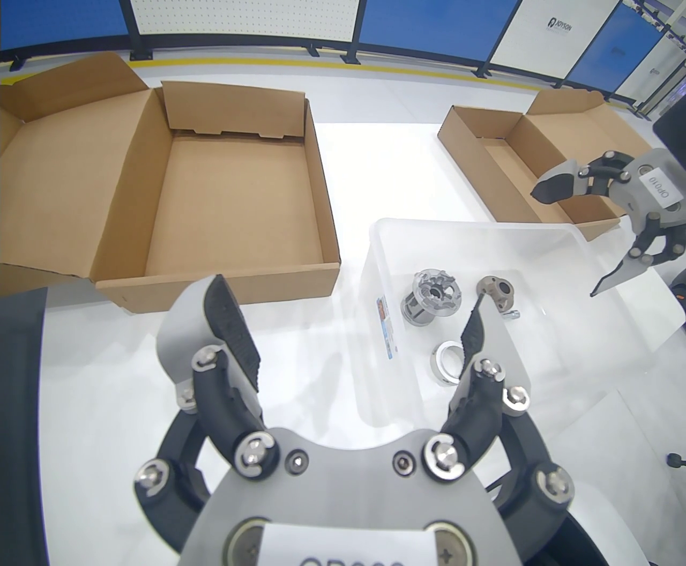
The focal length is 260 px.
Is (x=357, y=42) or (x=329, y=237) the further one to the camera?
(x=357, y=42)

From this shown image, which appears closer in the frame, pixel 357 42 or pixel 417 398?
pixel 417 398

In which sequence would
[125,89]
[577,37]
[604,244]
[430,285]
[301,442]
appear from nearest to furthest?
[301,442] < [430,285] < [125,89] < [604,244] < [577,37]

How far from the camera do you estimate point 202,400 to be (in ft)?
0.242

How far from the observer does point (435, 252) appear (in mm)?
332

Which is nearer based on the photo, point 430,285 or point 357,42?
point 430,285

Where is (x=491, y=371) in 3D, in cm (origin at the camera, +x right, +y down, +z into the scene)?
(5.0, 2.8, 8.1)

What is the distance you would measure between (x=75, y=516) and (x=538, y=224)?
0.581 meters

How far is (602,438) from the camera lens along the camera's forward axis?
300 millimetres

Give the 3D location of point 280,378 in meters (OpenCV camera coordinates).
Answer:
(-0.059, 0.099, 0.270)

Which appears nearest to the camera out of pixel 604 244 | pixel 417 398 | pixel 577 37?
pixel 417 398

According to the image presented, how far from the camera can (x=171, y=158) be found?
0.376 m

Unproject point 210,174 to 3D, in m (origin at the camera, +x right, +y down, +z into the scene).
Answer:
(-0.187, -0.163, 0.375)

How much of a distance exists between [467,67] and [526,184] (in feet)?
8.009

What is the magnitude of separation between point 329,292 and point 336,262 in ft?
0.154

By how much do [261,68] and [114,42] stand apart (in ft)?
2.759

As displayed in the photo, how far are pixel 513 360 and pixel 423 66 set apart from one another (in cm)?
267.9

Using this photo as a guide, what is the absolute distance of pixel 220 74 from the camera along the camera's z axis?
1.407 m

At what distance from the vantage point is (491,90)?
2.035 meters

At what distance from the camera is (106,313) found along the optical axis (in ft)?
0.875

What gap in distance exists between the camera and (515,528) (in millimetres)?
57

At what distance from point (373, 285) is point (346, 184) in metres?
0.221

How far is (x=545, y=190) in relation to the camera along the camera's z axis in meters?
0.249
